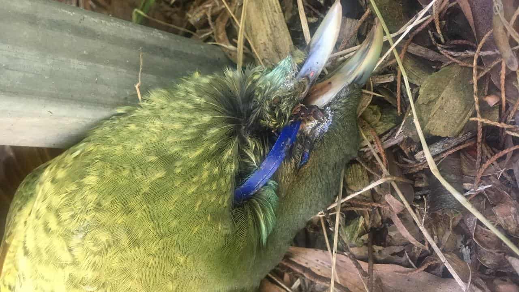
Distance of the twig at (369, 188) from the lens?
roughly 0.184 m

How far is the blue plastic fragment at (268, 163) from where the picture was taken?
roughly 0.164 m

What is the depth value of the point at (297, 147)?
roughly 0.170 m

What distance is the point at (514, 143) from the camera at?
roughly 0.166 m

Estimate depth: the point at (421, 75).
roughly 0.182 m

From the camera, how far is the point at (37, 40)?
roughly 0.165 m

